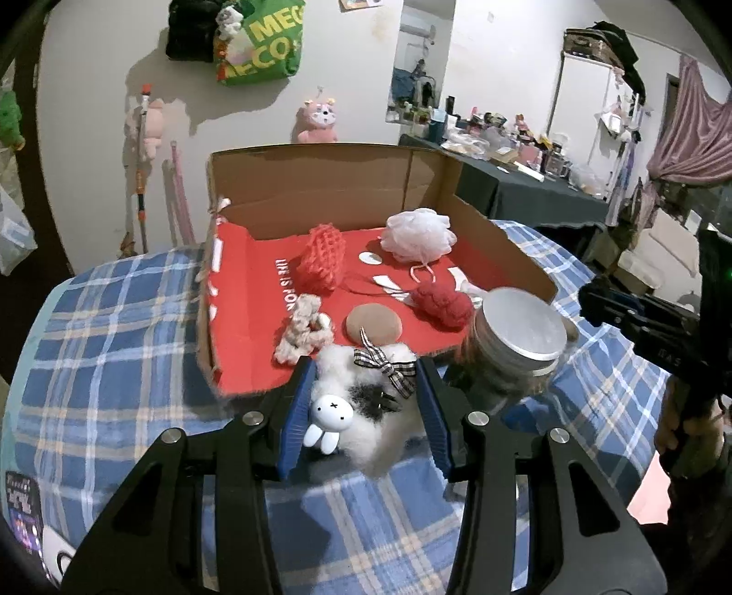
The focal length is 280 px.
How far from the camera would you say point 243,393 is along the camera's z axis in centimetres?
17.0

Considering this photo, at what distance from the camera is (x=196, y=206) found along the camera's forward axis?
1.068 m

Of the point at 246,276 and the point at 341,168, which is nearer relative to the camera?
the point at 246,276

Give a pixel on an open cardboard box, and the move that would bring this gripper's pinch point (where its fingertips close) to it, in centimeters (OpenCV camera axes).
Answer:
(320, 183), offset (-5.8, -18.2, 23.2)

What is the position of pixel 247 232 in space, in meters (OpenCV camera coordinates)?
(-0.157, -0.081, 0.355)

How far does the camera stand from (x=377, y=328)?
268mm

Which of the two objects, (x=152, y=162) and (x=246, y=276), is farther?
(x=152, y=162)

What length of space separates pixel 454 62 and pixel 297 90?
31.96 inches

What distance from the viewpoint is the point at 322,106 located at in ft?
3.149

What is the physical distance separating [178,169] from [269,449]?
4.016 ft

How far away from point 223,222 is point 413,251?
0.821 ft

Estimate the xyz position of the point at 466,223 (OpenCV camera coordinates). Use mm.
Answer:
(154, -104, 397)

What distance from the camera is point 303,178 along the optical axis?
1.137 feet

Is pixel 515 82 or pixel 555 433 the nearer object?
pixel 555 433

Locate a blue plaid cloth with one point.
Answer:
(115, 348)

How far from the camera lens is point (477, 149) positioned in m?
1.025

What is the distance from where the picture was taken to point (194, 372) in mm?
211

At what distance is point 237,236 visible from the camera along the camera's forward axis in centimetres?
32.9

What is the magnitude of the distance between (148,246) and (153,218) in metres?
0.154
